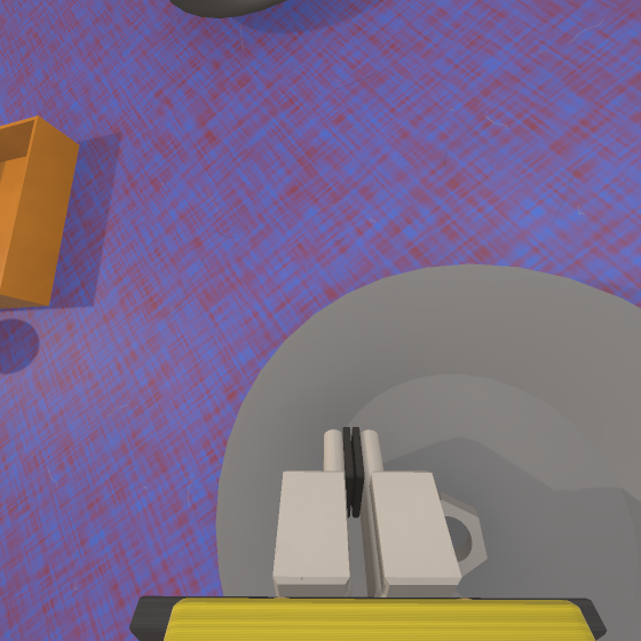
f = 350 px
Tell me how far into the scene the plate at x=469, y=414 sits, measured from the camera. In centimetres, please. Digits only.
12
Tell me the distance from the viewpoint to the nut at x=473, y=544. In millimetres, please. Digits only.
105
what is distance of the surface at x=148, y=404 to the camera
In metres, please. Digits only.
0.17
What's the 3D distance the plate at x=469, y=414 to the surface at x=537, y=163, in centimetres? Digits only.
10
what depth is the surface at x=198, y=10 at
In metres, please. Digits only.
0.18
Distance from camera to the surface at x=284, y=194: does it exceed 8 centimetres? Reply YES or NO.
YES.
